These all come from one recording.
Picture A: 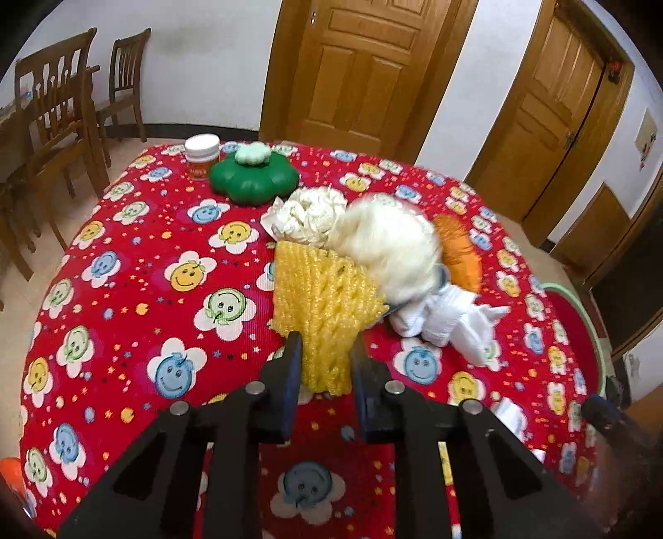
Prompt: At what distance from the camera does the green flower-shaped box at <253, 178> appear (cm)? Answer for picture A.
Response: 22.6cm.

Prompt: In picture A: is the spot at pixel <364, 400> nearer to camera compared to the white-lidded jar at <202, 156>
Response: Yes.

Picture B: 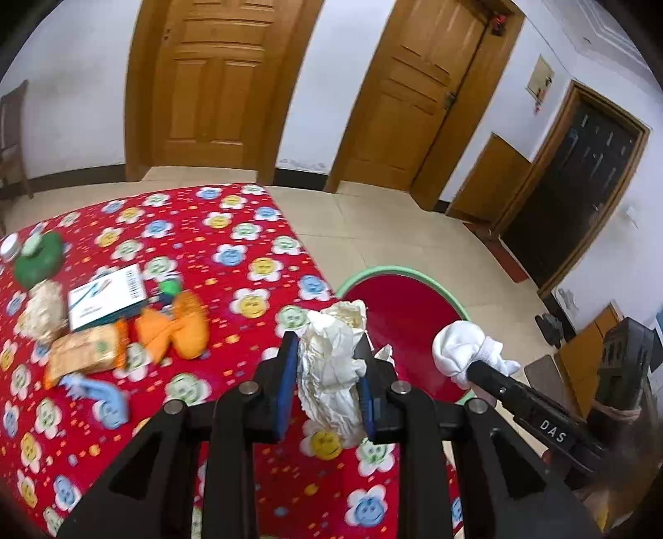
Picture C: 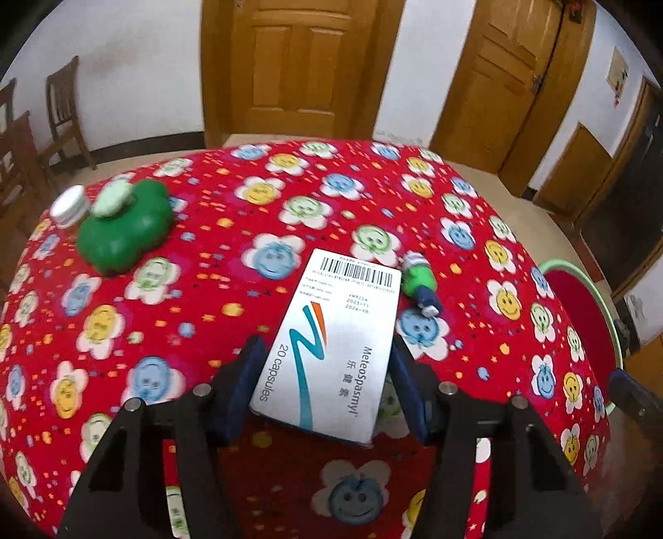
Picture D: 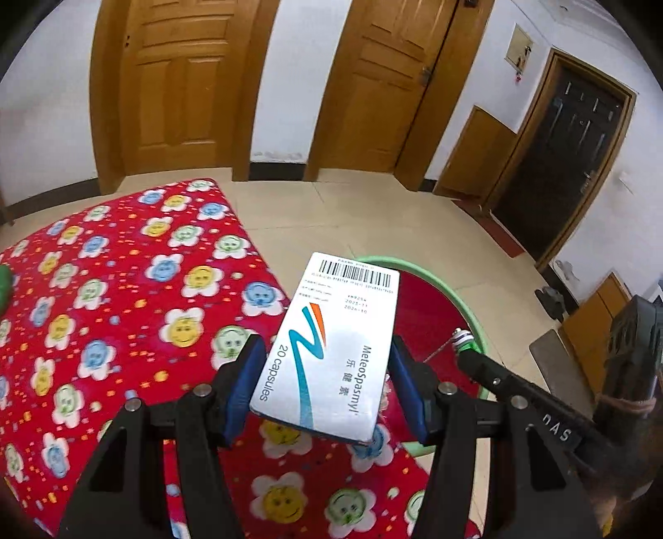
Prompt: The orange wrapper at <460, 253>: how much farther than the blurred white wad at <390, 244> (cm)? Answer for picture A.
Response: 3.2cm.

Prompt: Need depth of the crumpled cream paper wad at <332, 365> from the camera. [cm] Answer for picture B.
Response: 9.6cm.

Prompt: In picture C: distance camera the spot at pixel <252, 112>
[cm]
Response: 130.8cm.

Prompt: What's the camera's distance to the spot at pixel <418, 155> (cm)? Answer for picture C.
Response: 29.8cm.

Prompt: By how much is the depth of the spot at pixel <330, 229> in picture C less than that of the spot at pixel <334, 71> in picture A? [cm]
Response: 101.6cm.

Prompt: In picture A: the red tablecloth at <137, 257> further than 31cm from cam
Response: No.

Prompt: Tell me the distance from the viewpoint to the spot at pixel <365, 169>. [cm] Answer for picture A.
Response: 32.5cm.

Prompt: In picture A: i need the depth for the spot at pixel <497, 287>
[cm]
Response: 23.5cm.

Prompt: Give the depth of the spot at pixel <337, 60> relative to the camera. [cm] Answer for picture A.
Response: 114.3cm.

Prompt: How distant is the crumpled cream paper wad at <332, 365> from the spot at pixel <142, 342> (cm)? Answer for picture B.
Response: 18.6cm.

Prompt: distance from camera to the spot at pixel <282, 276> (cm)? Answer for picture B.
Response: 28.1cm.

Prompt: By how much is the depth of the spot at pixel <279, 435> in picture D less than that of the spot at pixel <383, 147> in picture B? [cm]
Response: 160.2cm.

